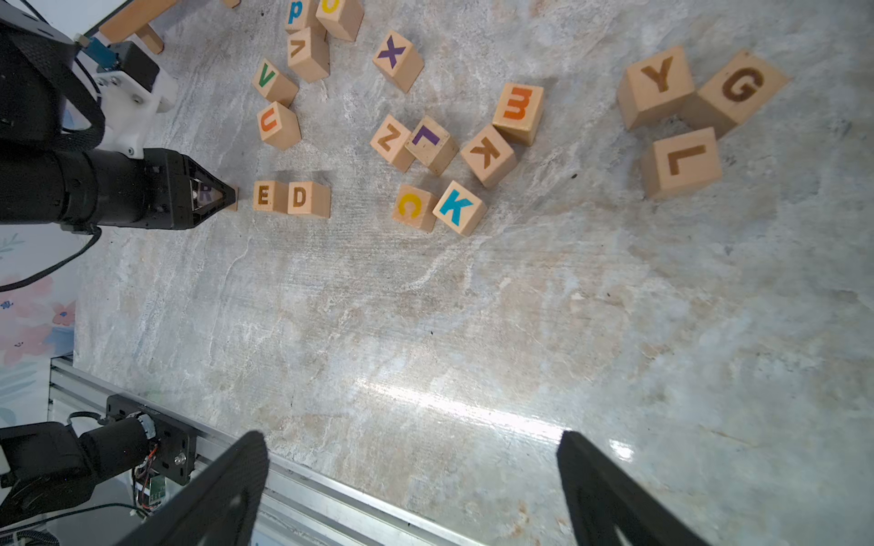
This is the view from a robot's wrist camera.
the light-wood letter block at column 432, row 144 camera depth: 24.9 cm
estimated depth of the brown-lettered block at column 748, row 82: 17.6 cm
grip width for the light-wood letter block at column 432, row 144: 3.9 cm
